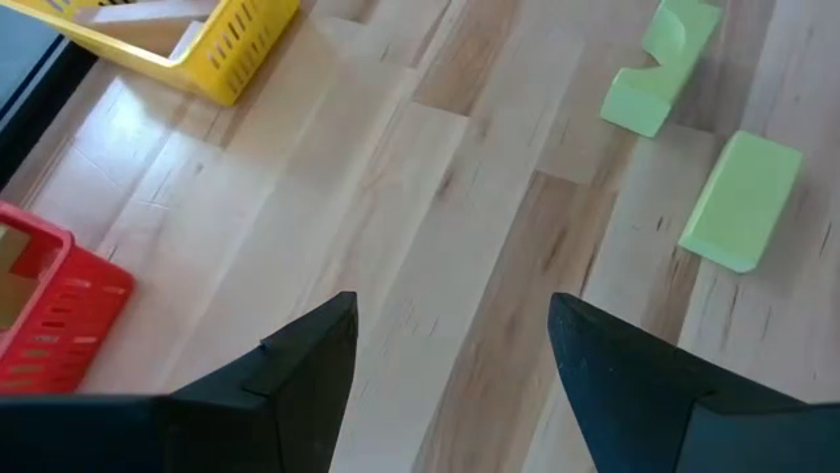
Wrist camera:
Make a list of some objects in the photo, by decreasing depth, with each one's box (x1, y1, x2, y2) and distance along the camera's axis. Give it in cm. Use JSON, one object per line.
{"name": "wooden block", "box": [169, 21, 205, 60], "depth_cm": 25.5}
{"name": "wooden block", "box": [0, 225, 30, 272], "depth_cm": 25.4}
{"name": "yellow plastic basket", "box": [0, 0, 299, 105], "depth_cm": 24.3}
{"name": "wooden block", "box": [0, 272, 37, 330], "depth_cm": 22.9}
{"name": "red plastic basket", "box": [0, 202, 134, 394], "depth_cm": 20.7}
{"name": "wooden block", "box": [601, 0, 722, 138], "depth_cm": 20.4}
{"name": "green rectangular block", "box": [680, 131, 802, 273], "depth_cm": 18.8}

